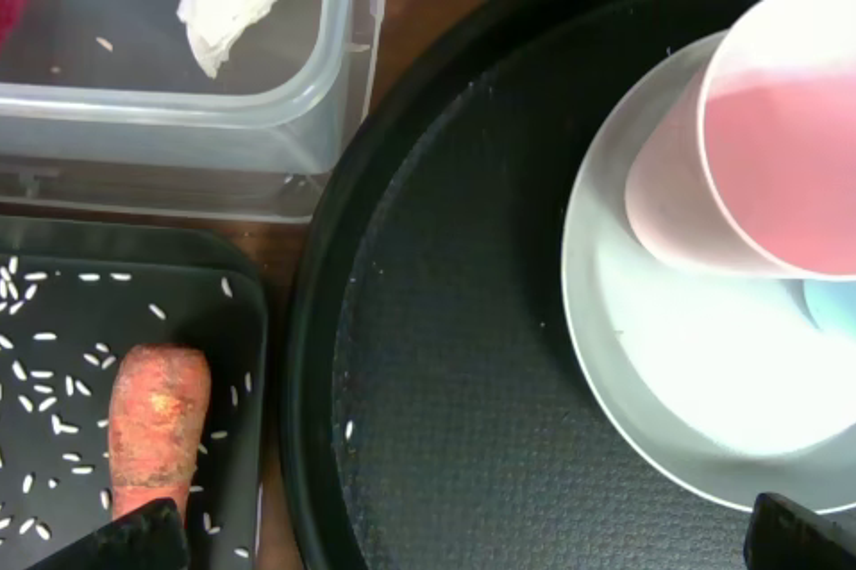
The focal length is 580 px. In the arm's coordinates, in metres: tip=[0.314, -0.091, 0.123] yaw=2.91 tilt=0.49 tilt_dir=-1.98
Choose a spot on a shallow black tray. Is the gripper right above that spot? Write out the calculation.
Shallow black tray: pixel (240, 411)
Going straight down, the gripper lands at: (436, 417)
Gap right in the image ~ -0.074 m
Gap up in the image ~ 0.002 m
Image right, in the arm's axes = (cos(yaw), sin(yaw)) = (cos(2.91), sin(2.91)) = (-0.973, 0.230)
Image up, in the arm's axes = (-sin(yaw), cos(yaw)) = (-0.230, -0.973)
Move = gap right * image right + gap up * image up = -0.074 * (-0.973, 0.230) + 0.002 * (-0.230, -0.973) = (0.072, -0.019) m
Goal = tip + move = (0.314, -0.091) + (0.072, -0.019) = (0.386, -0.110) m
Distance to move = sqrt(0.072**2 + (-0.019)**2) = 0.074 m
Lined up (within 0.02 m)? 0.074 >= 0.02, so no
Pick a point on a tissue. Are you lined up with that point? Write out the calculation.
Tissue: pixel (229, 27)
Going straight down, the gripper lands at: (436, 417)
Gap right in the image ~ -0.075 m
Gap up in the image ~ 0.140 m
Image right, in the arm's axes = (cos(yaw), sin(yaw)) = (cos(2.91), sin(2.91)) = (-0.973, 0.230)
Image up, in the arm's axes = (-sin(yaw), cos(yaw)) = (-0.230, -0.973)
Move = gap right * image right + gap up * image up = -0.075 * (-0.973, 0.230) + 0.140 * (-0.230, -0.973) = (0.041, -0.153) m
Goal = tip + move = (0.314, -0.091) + (0.041, -0.153) = (0.355, -0.244) m
Distance to move = sqrt(0.041**2 + (-0.153)**2) = 0.158 m
Lined up (within 0.02 m)? 0.158 >= 0.02, so no
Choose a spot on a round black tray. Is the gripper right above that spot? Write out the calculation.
Round black tray: pixel (436, 360)
Going straight down, the gripper lands at: (436, 417)
Gap right in the image ~ 0.000 m
Gap up in the image ~ 0.022 m
Image right, in the arm's axes = (cos(yaw), sin(yaw)) = (cos(2.91), sin(2.91)) = (-0.973, 0.230)
Image up, in the arm's axes = (-sin(yaw), cos(yaw)) = (-0.230, -0.973)
Move = gap right * image right + gap up * image up = 0.000 * (-0.973, 0.230) + 0.022 * (-0.230, -0.973) = (-0.005, -0.021) m
Goal = tip + move = (0.314, -0.091) + (-0.005, -0.021) = (0.309, -0.112) m
Distance to move = sqrt((-0.005)**2 + (-0.021)**2) = 0.022 m
Lined up (within 0.02 m)? 0.022 >= 0.02, so no
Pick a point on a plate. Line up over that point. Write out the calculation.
Plate: pixel (738, 411)
Going straight down, the gripper lands at: (436, 417)
Gap right in the image ~ 0.125 m
Gap up in the image ~ 0.002 m
Image right, in the arm's axes = (cos(yaw), sin(yaw)) = (cos(2.91), sin(2.91)) = (-0.973, 0.230)
Image up, in the arm's axes = (-sin(yaw), cos(yaw)) = (-0.230, -0.973)
Move = gap right * image right + gap up * image up = 0.125 * (-0.973, 0.230) + 0.002 * (-0.230, -0.973) = (-0.122, 0.027) m
Goal = tip + move = (0.314, -0.091) + (-0.122, 0.027) = (0.192, -0.064) m
Distance to move = sqrt((-0.122)**2 + 0.027**2) = 0.125 m
Lined up already (within 0.02 m)? 0.125 >= 0.02, so no
